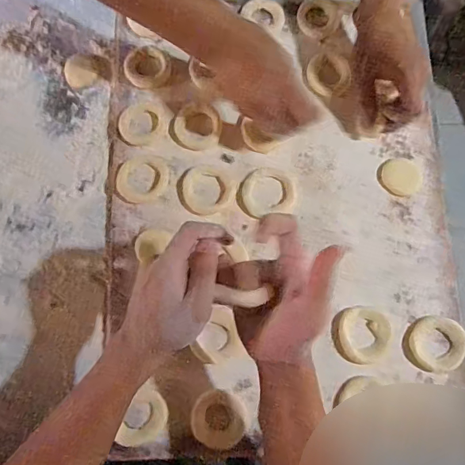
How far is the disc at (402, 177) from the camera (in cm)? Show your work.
Edges: (377, 177), (422, 177)
True span ≈ 5.9 cm
Span in pixels = 422 - 377 = 45 px
Focal length ≈ 430 px
Depth = focal length * true span / span in pixels = 430 * 5.9 / 45 = 56.4 cm
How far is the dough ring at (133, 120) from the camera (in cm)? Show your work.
Edges: (117, 123), (165, 123)
True span ≈ 6.4 cm
Span in pixels = 165 - 117 = 48 px
Depth = focal length * true span / span in pixels = 430 * 6.4 / 48 = 57.3 cm
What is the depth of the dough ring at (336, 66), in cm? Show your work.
Edges: (305, 74), (350, 74)
True span ≈ 6.4 cm
Span in pixels = 350 - 305 = 45 px
Depth = focal length * true span / span in pixels = 430 * 6.4 / 45 = 61.2 cm
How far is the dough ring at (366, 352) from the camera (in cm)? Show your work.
Edges: (331, 335), (391, 335)
True span ≈ 7.1 cm
Span in pixels = 391 - 331 = 60 px
Depth = focal length * true span / span in pixels = 430 * 7.1 / 60 = 50.9 cm
